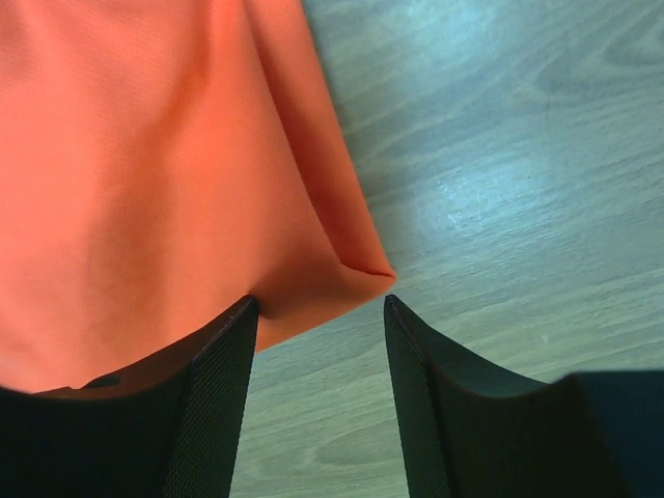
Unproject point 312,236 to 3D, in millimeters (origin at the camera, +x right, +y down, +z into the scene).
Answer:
(-8, -6, 148)

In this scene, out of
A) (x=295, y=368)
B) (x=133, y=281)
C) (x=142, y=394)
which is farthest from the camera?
(x=295, y=368)

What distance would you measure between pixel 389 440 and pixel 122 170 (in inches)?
7.03

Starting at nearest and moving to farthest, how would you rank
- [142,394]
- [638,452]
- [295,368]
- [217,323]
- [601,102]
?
[638,452] < [142,394] < [217,323] < [601,102] < [295,368]

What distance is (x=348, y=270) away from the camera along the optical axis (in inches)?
6.16

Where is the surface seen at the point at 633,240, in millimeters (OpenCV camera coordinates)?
(119, -4, 161)

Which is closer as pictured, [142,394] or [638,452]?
[638,452]

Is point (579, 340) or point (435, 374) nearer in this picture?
point (435, 374)

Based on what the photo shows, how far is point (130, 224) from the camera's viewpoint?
0.160 metres

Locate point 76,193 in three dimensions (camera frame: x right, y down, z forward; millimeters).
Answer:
(-99, -22, 154)

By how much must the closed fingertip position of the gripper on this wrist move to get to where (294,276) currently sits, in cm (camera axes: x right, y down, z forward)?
(-0.9, -1.0, 0.6)

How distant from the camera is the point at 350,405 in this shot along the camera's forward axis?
0.203 meters

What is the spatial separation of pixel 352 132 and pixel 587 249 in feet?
0.349

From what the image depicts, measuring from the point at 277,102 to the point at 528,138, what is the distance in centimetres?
9.1

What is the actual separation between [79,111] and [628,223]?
0.210m

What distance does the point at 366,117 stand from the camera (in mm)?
147

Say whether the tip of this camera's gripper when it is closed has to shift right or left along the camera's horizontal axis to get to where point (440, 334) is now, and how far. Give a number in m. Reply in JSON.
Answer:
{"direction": "right", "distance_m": 0.033}

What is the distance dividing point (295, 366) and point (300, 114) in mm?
116

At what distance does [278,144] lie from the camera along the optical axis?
0.140 meters

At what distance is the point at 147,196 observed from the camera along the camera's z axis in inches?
6.17

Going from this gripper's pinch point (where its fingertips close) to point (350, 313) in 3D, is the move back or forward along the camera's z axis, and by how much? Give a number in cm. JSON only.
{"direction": "forward", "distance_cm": 3.2}

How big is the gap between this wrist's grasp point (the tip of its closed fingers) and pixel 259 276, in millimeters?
26

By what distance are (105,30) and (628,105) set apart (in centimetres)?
18.0

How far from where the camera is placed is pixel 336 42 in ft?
0.452

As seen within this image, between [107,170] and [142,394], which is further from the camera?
[107,170]

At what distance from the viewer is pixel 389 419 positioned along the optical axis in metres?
0.206

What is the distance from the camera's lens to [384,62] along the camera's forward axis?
140mm
